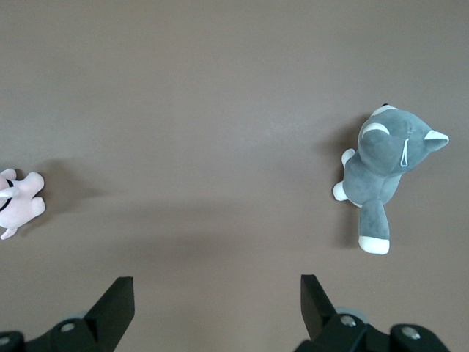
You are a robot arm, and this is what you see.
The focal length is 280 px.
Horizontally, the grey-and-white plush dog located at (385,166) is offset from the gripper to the right.
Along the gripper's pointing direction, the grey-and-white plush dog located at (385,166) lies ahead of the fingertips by 322 millimetres.
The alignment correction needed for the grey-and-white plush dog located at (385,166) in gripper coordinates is 269 millimetres to the right and 41 millimetres up.
